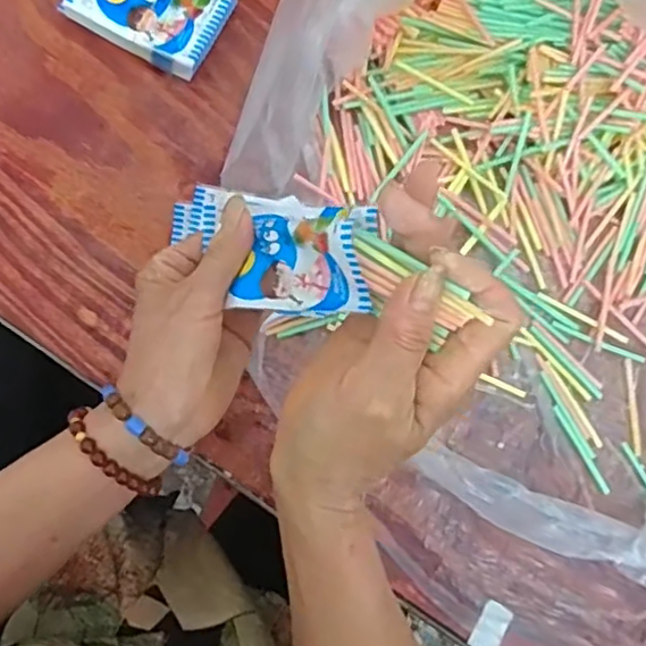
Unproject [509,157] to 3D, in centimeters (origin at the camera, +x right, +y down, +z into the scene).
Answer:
(12.4, -11.5, 47.5)

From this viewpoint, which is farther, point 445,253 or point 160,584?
point 160,584

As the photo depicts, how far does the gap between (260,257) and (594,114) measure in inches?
10.38

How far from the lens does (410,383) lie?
283mm

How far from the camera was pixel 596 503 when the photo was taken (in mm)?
458

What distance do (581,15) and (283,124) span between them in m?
0.208

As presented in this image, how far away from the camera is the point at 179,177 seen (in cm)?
45.8

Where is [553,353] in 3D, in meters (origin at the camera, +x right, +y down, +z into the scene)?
(0.148, 0.019, 0.470)

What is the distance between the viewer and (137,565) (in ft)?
1.515

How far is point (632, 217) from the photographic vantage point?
0.483m

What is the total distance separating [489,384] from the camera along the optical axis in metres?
0.465

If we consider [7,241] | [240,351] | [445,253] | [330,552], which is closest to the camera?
[445,253]

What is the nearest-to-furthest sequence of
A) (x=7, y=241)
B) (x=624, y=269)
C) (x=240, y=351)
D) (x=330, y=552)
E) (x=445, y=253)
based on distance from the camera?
(x=445, y=253) → (x=330, y=552) → (x=240, y=351) → (x=7, y=241) → (x=624, y=269)

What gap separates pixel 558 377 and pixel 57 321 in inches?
13.23

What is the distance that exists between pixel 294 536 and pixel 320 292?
11.5 cm

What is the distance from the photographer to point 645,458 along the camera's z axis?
47.5cm

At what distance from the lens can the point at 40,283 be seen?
43.8 cm

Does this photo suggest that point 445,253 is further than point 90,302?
No

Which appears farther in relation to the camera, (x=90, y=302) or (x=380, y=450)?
(x=90, y=302)

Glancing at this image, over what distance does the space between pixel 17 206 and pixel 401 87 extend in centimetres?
28.2

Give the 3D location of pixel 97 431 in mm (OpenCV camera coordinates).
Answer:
(-114, 54, 324)

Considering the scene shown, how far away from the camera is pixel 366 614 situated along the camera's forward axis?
0.325 m

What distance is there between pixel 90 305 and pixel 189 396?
0.151 meters
